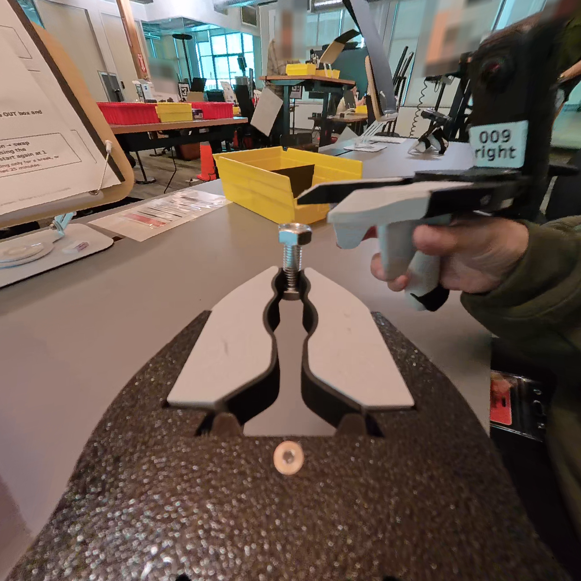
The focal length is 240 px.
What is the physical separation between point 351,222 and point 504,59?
0.474 ft

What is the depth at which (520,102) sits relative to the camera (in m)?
0.155

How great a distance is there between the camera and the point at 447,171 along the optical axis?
197 mm

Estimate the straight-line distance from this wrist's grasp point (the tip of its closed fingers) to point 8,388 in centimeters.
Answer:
28.4

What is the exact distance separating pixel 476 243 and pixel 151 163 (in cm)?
519.0

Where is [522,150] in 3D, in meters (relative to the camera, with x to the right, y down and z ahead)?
(0.159, -0.096, 0.167)

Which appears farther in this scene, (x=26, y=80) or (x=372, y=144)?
(x=372, y=144)

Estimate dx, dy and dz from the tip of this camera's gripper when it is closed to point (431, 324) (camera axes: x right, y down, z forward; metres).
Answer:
(0.168, 0.051, 0.146)

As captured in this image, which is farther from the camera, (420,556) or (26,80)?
(26,80)

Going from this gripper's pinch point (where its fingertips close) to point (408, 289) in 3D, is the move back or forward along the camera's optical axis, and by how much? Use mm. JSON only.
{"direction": "forward", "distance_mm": 78}

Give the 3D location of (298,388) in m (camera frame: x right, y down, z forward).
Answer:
(0.007, 0.090, 0.223)

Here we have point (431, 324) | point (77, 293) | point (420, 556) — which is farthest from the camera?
point (77, 293)

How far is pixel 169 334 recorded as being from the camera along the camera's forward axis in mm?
273

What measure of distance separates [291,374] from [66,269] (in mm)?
389

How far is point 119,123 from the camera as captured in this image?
1489mm

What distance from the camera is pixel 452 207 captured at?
5.57 inches

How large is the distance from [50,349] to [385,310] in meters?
0.375

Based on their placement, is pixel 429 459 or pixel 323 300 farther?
pixel 323 300

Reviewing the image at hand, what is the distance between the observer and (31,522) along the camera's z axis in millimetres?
151

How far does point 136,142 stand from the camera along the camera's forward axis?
5.022 ft

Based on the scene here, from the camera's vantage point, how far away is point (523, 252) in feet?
0.584

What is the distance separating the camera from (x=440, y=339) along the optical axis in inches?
10.64

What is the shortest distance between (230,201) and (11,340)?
482 millimetres

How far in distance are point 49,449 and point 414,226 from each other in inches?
12.02

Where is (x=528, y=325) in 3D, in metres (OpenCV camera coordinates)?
(0.199, 0.029, 0.204)

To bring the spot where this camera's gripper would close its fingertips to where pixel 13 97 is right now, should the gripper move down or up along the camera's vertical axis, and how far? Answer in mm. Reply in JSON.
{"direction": "up", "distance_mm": 226}

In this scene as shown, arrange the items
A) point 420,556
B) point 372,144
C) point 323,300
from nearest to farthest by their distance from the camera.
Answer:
point 420,556 < point 323,300 < point 372,144
